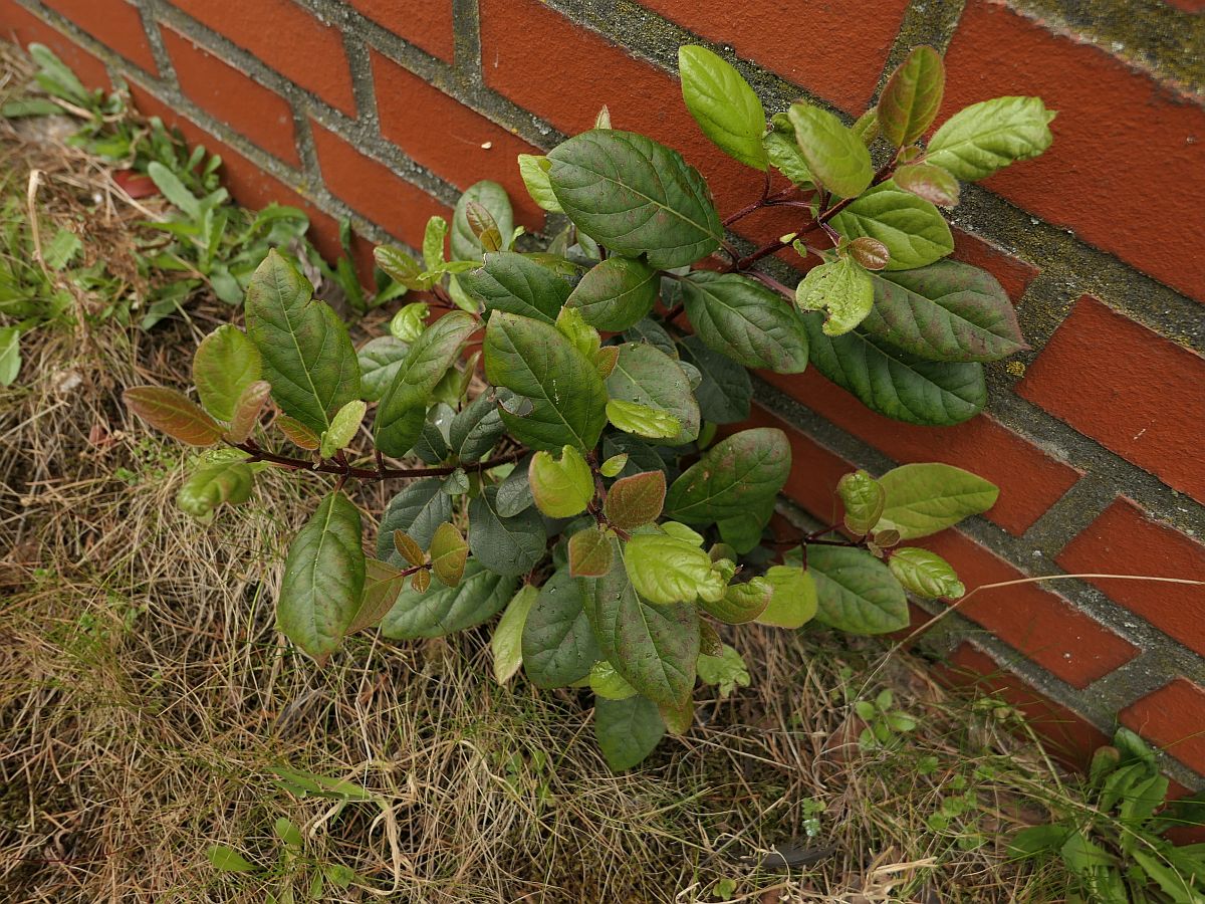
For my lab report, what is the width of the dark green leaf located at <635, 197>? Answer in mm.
63 millimeters

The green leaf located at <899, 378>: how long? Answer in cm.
10.8 centimeters

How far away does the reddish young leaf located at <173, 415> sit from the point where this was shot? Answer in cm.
54.9 centimeters

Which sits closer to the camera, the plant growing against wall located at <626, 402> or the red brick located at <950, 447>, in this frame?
The plant growing against wall

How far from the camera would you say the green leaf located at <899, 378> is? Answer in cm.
64.5 centimeters

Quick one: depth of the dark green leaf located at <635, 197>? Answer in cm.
58.1 centimeters

